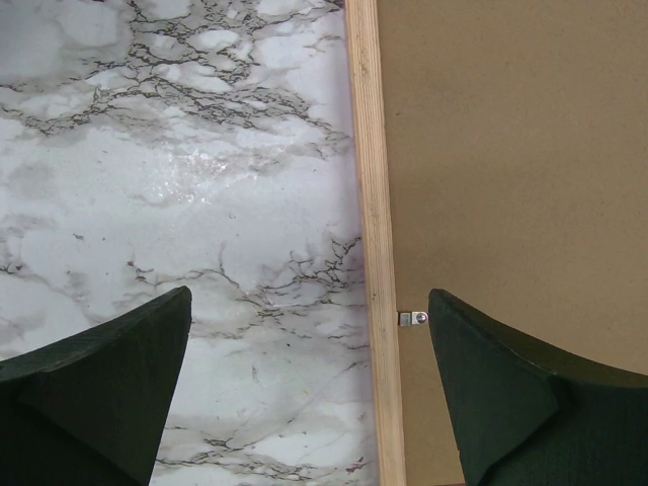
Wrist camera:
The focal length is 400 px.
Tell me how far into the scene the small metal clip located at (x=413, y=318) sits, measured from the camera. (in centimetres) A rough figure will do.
~22 cm

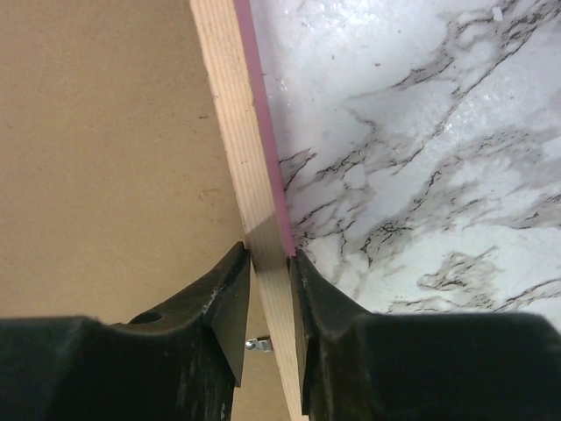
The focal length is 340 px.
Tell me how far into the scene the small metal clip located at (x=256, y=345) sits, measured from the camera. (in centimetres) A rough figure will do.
~18 cm

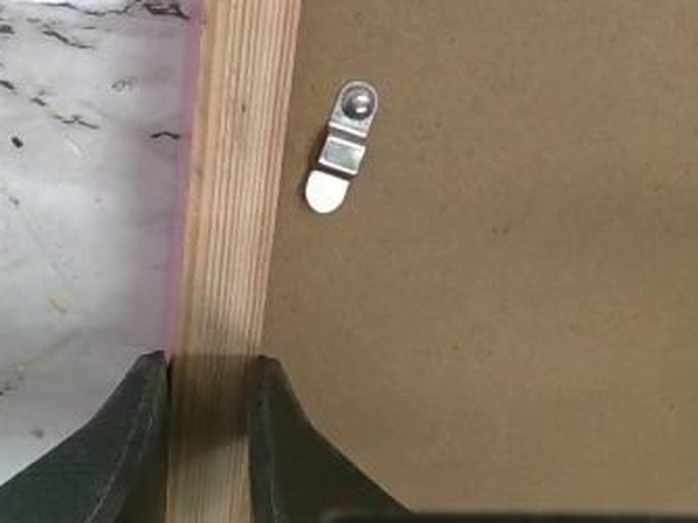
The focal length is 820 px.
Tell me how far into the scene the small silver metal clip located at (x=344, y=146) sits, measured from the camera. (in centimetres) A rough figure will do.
~16 cm

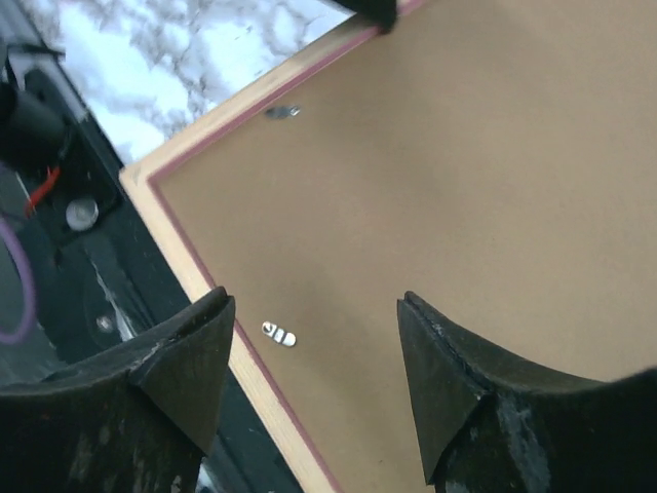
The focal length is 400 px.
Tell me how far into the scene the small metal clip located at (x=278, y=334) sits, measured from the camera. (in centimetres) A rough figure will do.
~24 cm

